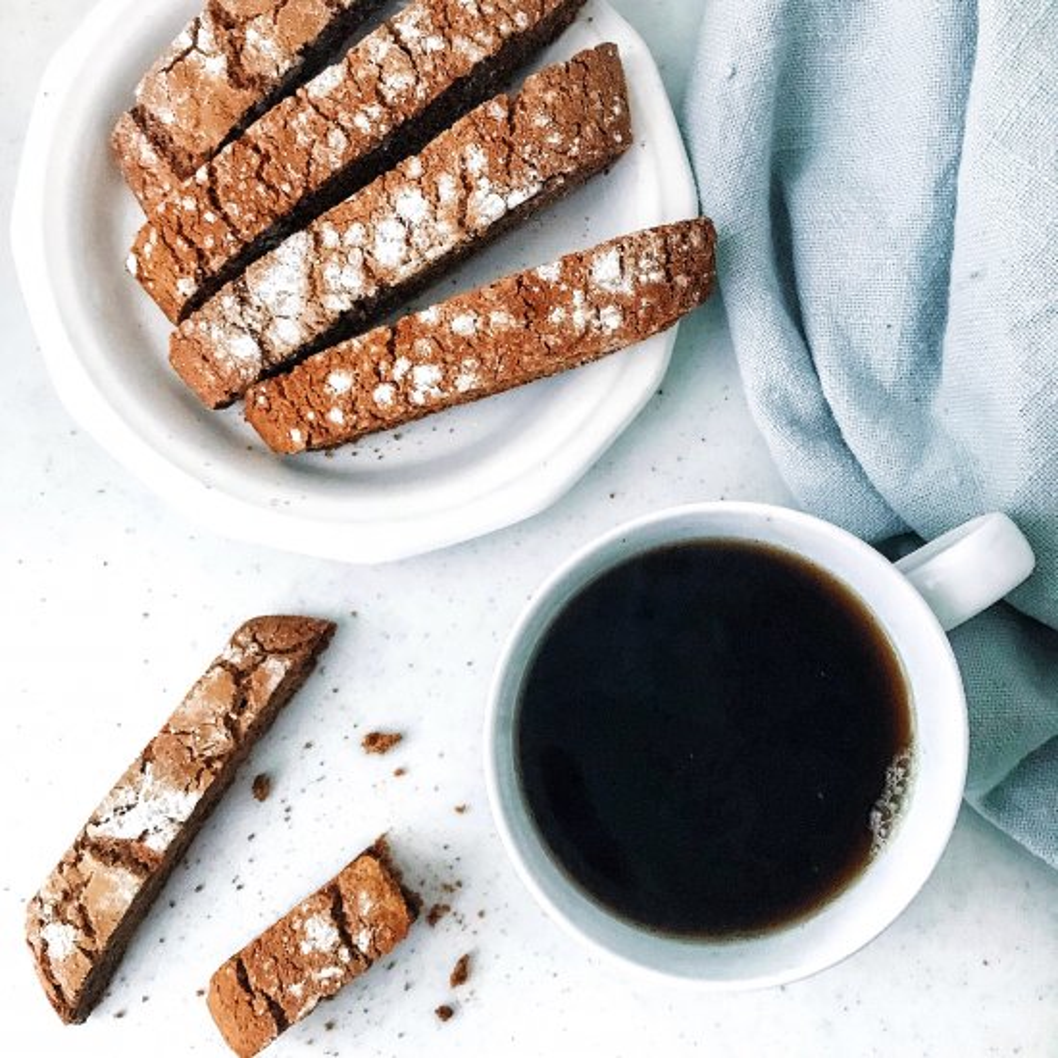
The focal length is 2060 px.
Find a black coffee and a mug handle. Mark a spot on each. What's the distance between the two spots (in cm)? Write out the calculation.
Black coffee: at (712, 737), depth ≈ 40.8 cm
Mug handle: at (970, 568), depth ≈ 38.8 cm
Offset across the image ≈ 5.8 cm
Depth offset = 40.8 - 38.8 = 2.0 cm
Total distance = √(offset across the image² + depth offset²) = √(5.8² + 2.0²) = 6.1 cm
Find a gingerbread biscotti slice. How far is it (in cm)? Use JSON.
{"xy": [489, 341], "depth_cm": 42.2}
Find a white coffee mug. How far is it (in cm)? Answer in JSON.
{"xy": [932, 699], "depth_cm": 39.9}
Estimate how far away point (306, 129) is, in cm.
42.7
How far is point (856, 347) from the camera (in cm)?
43.8
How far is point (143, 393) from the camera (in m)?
0.439
